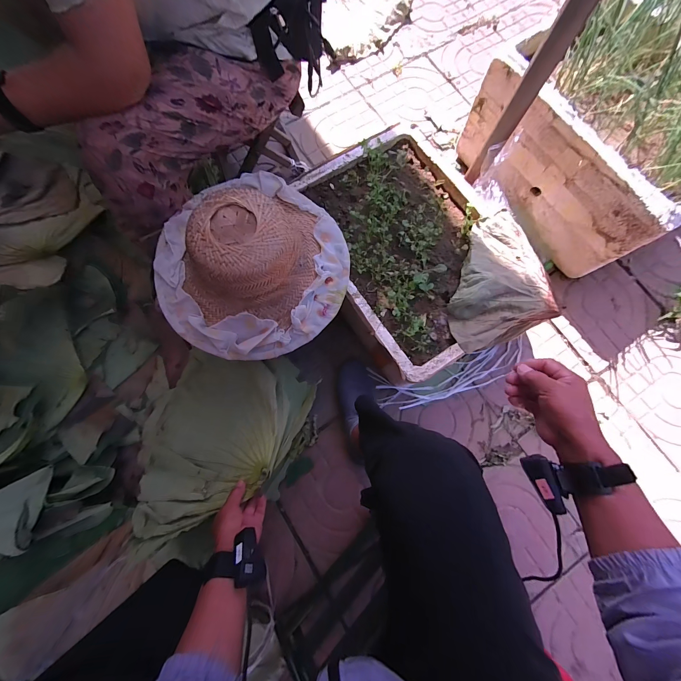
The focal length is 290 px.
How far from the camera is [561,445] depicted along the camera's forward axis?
1.292 ft

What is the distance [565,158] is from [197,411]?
1131 mm

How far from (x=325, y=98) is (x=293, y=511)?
135.1 cm

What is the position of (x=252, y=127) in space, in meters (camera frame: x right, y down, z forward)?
(-0.183, -0.442, 0.604)

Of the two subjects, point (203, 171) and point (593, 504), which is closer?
point (593, 504)

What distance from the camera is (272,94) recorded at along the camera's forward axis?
1.925 ft

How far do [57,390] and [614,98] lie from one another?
156.2 centimetres

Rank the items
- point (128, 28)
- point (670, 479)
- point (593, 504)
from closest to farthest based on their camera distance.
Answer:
point (593, 504)
point (128, 28)
point (670, 479)

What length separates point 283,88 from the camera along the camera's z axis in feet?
1.907

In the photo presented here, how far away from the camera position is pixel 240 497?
0.568m

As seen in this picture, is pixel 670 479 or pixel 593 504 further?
pixel 670 479

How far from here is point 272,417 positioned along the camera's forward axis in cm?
64.7

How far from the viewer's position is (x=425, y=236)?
68.6cm

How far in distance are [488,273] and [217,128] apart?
0.612 metres

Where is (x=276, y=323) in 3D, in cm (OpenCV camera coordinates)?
(-11.4, -3.0, 51.5)

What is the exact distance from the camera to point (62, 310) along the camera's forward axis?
30.71 inches

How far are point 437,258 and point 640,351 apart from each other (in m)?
0.715

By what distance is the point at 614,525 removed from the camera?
1.073 feet

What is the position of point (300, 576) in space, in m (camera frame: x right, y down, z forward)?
(-0.099, 0.580, 0.713)

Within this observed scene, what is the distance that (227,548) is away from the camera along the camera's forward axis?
48.0cm

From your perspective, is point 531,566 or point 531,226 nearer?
point 531,566

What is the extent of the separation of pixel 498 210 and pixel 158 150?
0.703 metres

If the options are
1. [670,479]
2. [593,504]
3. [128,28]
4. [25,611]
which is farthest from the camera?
[670,479]
